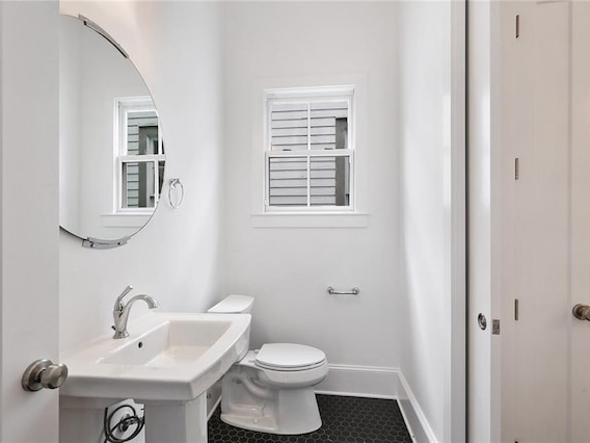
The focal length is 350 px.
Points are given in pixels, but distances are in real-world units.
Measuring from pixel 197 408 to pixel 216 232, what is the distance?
131cm

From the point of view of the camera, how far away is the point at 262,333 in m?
2.48

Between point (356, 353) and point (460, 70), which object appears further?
point (356, 353)

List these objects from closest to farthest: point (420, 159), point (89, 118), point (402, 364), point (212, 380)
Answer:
point (212, 380) → point (89, 118) → point (420, 159) → point (402, 364)

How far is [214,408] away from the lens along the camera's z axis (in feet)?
7.04

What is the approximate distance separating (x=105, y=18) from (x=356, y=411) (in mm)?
2383

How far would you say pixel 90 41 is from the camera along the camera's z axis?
119 centimetres

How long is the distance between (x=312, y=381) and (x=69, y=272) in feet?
4.36

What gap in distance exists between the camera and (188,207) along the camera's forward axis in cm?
191

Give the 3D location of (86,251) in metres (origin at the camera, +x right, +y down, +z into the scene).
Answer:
(-0.71, 0.10, 1.18)

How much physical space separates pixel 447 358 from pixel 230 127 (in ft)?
6.63

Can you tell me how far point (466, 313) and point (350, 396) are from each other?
1.45 metres

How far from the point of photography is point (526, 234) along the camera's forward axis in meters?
1.04

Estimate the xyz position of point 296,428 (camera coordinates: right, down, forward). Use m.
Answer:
(0.01, 1.15, 1.91)

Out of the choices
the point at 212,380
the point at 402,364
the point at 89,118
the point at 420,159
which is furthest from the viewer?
the point at 402,364

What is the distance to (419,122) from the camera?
179cm

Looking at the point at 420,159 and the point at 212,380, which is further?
the point at 420,159

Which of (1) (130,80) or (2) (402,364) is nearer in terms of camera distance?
(1) (130,80)

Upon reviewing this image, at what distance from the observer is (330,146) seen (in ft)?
8.41

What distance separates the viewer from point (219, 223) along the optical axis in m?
2.40

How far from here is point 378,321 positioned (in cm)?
238

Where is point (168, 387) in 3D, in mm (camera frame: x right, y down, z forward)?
(-328, 430, 898)

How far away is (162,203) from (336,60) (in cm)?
159
